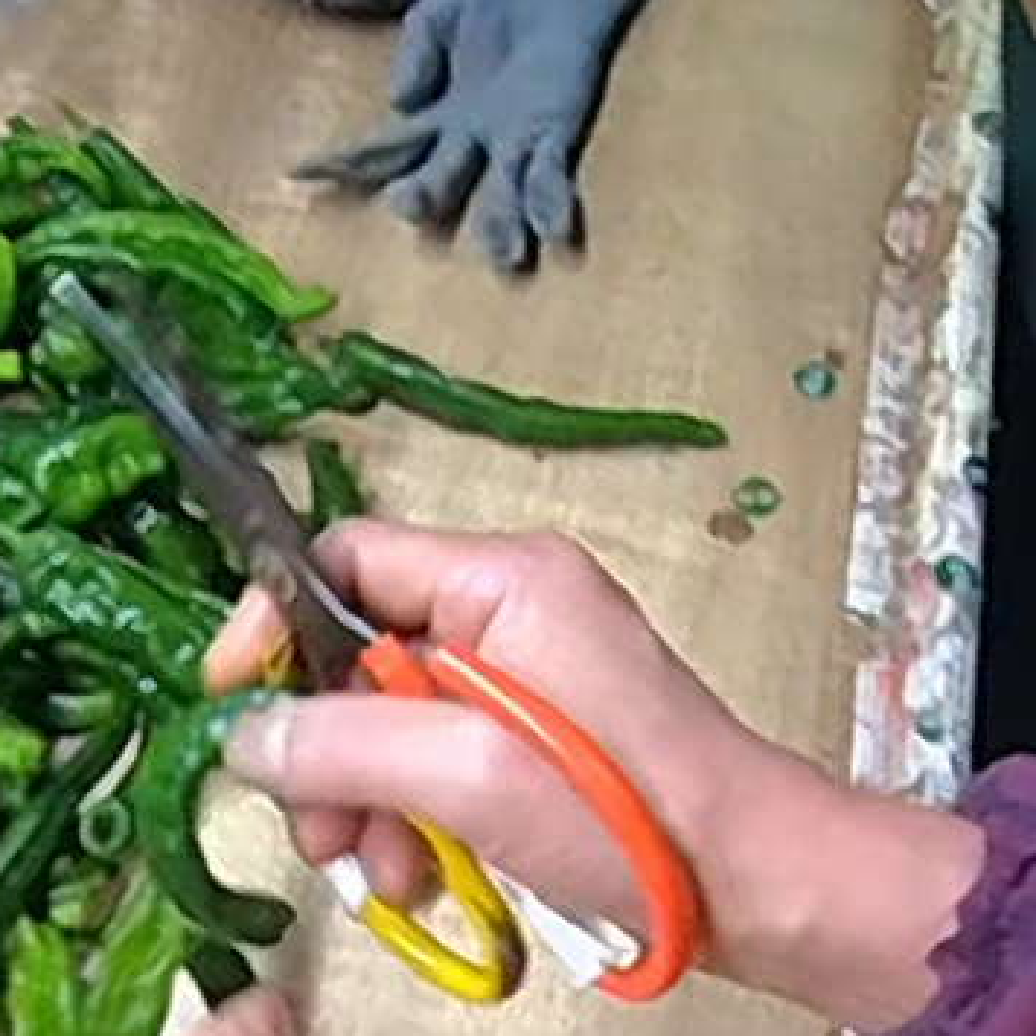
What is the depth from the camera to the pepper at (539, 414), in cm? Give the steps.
Opposite edges: (325, 347), (724, 446)
Actual size across the view ≈ 15.2 cm
Size in pixels = sqrt((724 - 325)^2 + (446 - 347)^2) = 411 px
Focal length ≈ 1850 px
Depth = focal length * actual size / size in pixels = 1850 * 15.2 / 411 = 68.4 cm
